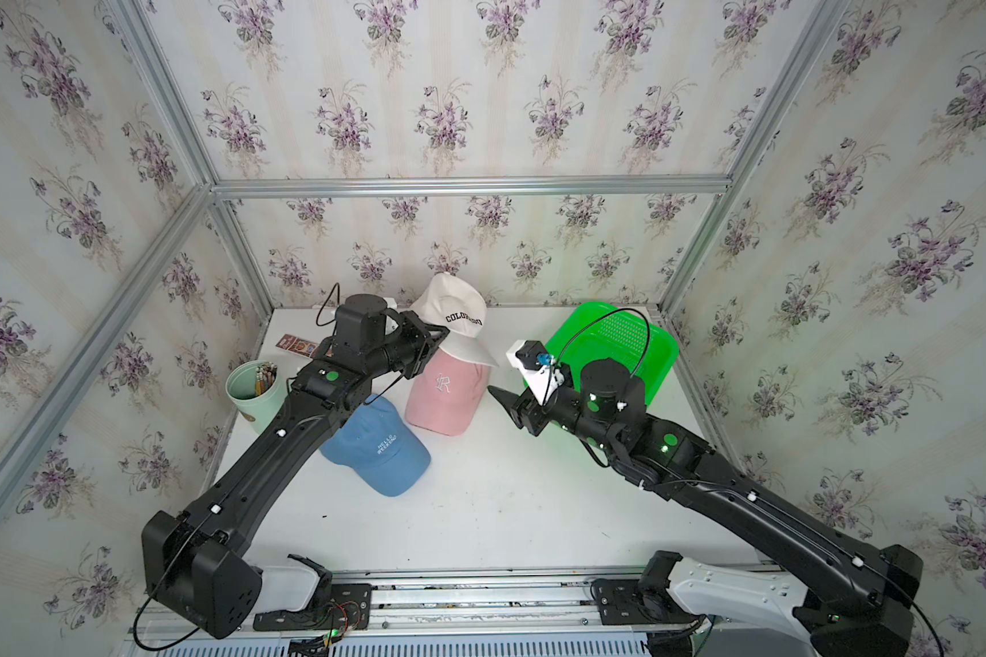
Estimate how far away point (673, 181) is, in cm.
97.4
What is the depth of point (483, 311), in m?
0.83
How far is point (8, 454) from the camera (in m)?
0.52
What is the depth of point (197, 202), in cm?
88.3
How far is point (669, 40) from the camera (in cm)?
78.8
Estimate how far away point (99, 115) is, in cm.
67.9
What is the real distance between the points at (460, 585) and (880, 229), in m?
0.94
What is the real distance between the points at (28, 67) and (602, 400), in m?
0.87
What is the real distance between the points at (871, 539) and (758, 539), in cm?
46.8
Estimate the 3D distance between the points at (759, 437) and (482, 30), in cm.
101.2
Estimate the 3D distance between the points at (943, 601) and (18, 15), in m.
1.51
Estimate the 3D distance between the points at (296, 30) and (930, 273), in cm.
111.1
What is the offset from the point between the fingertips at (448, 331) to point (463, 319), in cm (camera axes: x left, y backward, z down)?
-2.7, -4.5, -2.5
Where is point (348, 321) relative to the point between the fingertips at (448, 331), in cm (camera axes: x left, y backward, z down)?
12.5, 19.6, -0.6
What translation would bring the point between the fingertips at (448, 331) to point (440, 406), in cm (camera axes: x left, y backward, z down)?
2.3, -25.3, 16.8
